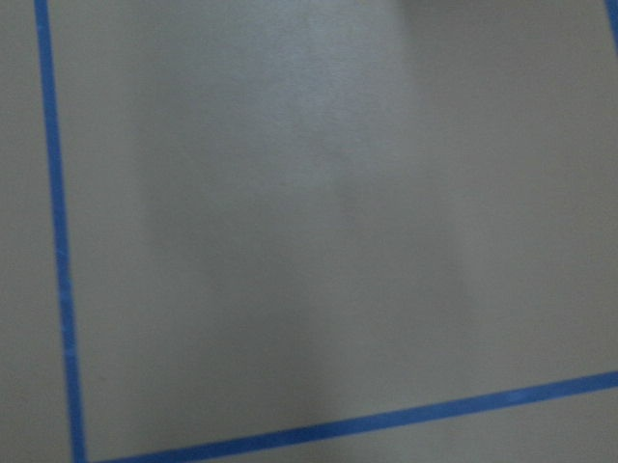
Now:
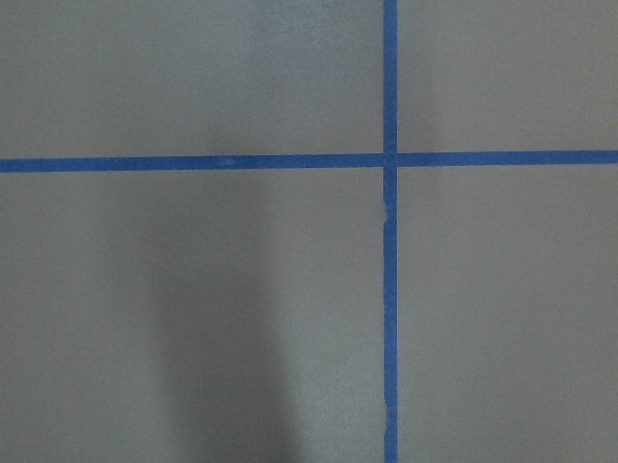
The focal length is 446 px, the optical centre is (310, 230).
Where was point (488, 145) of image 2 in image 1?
out of view
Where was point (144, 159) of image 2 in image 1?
[418, 409]
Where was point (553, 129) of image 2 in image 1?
out of view
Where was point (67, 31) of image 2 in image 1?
[305, 277]
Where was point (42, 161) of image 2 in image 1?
[300, 432]
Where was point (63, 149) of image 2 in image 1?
[323, 414]
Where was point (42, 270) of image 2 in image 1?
out of view
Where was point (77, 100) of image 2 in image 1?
[330, 353]
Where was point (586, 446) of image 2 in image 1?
out of view
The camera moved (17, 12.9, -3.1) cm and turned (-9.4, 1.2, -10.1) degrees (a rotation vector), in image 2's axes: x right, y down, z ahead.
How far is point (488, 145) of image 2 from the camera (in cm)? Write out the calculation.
Same point in image 1: out of view, so can't triangulate
Depth ≈ 32.9 cm
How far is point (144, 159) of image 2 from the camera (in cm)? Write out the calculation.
Same point in image 1: (418, 409)
Lens distortion: small
Corrected for the turn = (418, 409) rotated by (9.4, -1.2, 10.1) degrees = (378, 343)
Shift in x = 378 − 144 = 234 px
Pixels from centre = 378 − 310 = 68 px
Depth = (focal length × move right − pixels from centre × move ahead) / shift = (446 × 17 − 68 × (-3.1)) / 234 = (7582 − (-210.8)) / 234 = 7792.8 / 234 = 33.3 cm
